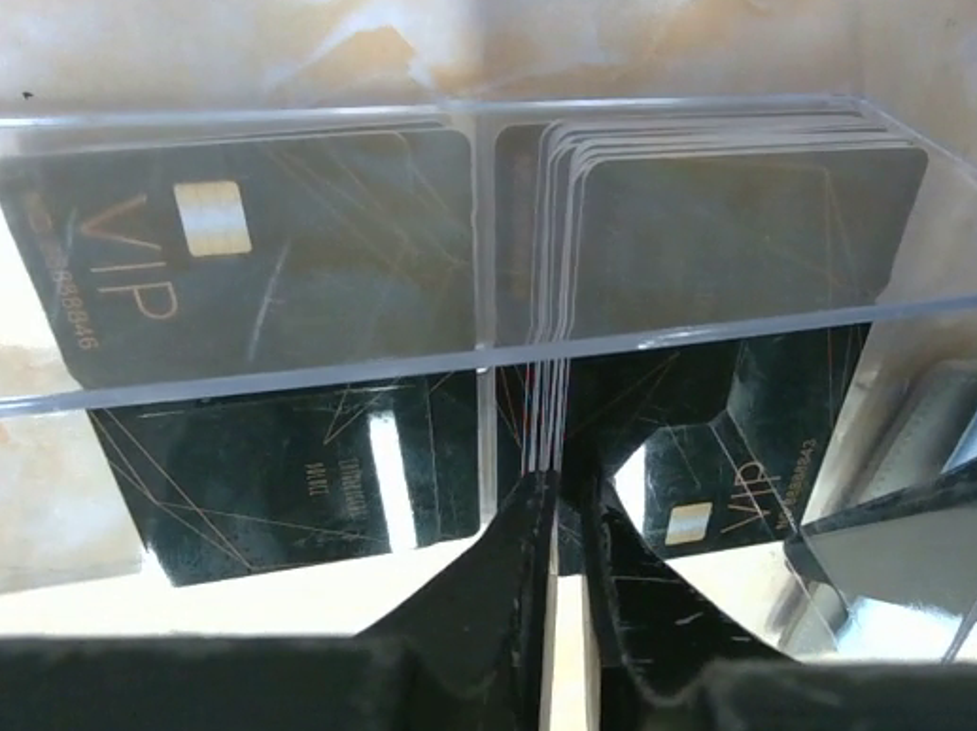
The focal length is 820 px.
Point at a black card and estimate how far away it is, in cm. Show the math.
Position in the image: (259, 254)
Opposite edges: (30, 274), (471, 241)
Size in the image = √((471 − 30)² + (274 − 241)²) = 442 px
Actual size ≈ 6.5 cm
Distance = focal length × actual size ÷ size in the image = 820 × 6.5 ÷ 442 = 12.1 cm
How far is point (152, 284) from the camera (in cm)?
12.4
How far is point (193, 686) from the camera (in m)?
0.032
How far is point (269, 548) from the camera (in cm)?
15.6
